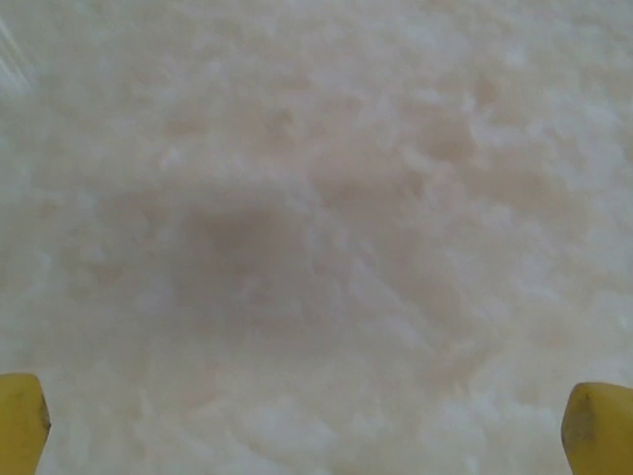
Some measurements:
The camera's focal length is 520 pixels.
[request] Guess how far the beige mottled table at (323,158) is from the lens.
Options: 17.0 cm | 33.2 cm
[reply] 33.2 cm
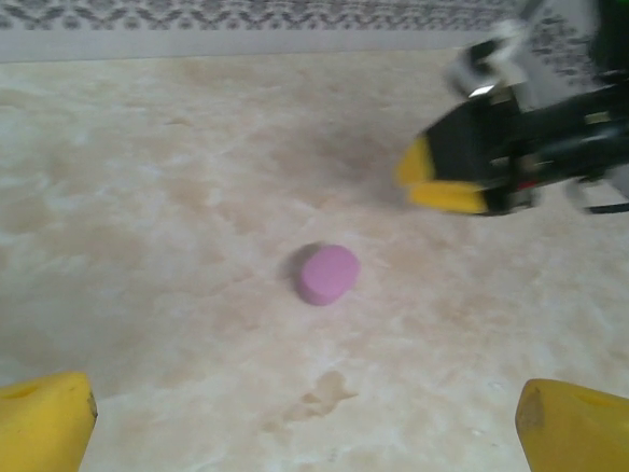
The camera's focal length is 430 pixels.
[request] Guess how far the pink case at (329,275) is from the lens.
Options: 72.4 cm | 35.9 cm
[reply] 35.9 cm
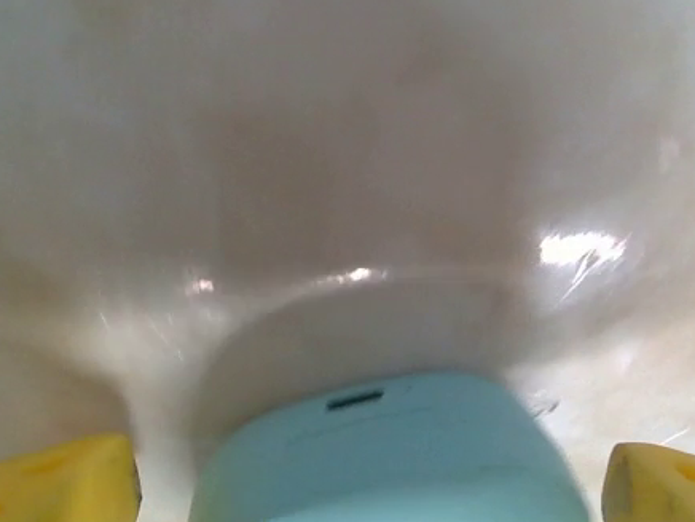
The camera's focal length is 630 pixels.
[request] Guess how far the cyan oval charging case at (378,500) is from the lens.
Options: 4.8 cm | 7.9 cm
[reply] 7.9 cm
